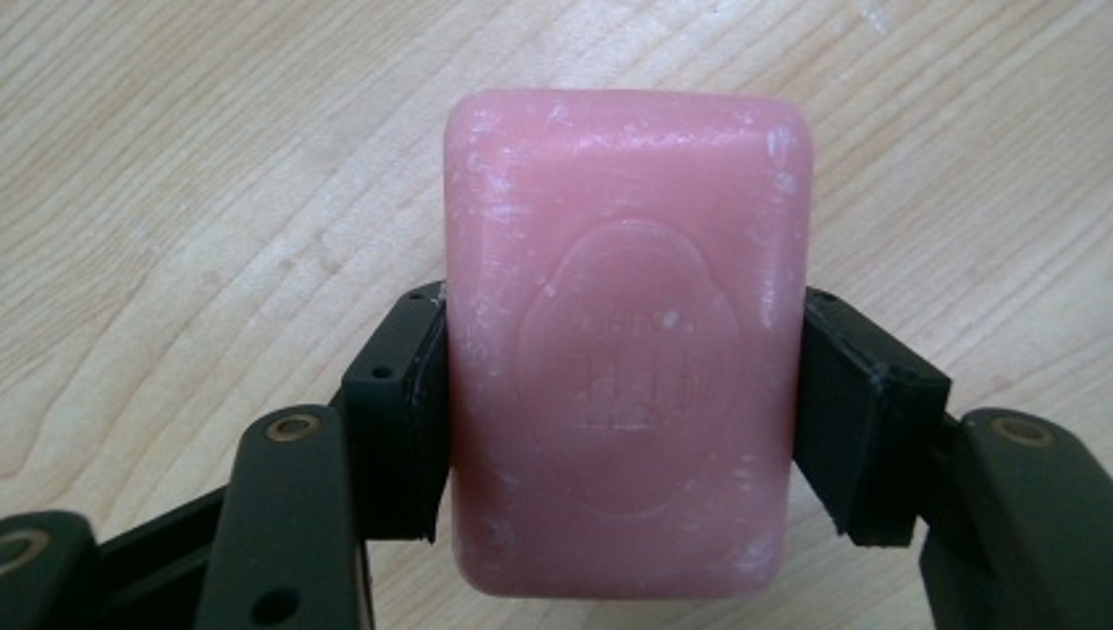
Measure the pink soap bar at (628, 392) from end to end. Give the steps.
Physical size ~ 7.1 cm
Edge pixels: (628, 93), (628, 597)
Size in the image = 597 - 93 = 504 px
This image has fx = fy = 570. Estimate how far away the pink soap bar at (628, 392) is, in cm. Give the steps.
Distance = focal length * physical size / size in the image = 570 * 7.1 / 504 = 8.0 cm
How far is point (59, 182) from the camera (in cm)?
12.5
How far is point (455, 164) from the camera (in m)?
0.075
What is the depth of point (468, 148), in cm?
7.4
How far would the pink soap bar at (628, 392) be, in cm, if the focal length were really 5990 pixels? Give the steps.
Distance = focal length * physical size / size in the image = 5990 * 7.1 / 504 = 84.4 cm
